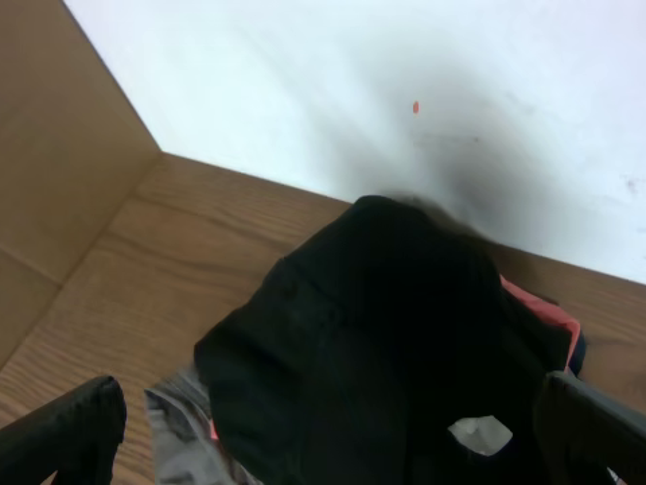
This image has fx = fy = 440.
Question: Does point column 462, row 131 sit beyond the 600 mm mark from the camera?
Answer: nope

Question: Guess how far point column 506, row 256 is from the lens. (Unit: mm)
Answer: 468

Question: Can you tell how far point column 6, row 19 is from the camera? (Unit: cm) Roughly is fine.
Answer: 39

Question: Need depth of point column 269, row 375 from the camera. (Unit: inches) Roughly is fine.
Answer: 11

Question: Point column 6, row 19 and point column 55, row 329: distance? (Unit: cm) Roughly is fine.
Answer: 32

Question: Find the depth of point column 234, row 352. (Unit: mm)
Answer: 303

